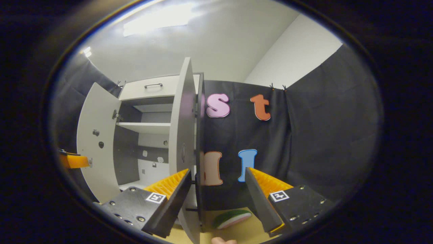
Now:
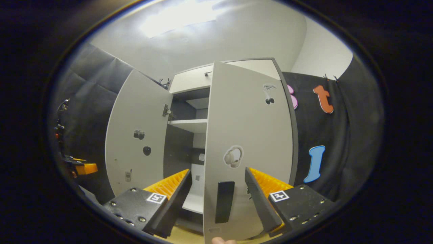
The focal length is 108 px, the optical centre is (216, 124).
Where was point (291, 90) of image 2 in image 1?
[226, 99]
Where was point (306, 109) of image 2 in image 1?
[237, 116]
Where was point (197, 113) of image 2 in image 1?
[142, 115]
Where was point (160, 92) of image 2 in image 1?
[112, 98]
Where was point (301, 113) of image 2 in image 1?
[232, 120]
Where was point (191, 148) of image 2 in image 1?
[136, 145]
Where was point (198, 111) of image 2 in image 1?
[144, 114]
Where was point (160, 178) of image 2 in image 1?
[111, 168]
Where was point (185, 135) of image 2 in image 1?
[132, 135]
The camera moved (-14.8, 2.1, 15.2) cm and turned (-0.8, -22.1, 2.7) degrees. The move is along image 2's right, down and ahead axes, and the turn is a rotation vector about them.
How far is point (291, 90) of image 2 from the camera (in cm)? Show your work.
In image 1: (226, 99)
Lens distortion: too large to triangulate
Depth ≈ 61.4 cm
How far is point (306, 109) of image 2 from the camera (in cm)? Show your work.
In image 1: (237, 116)
Lens distortion: too large to triangulate
Depth ≈ 55.2 cm
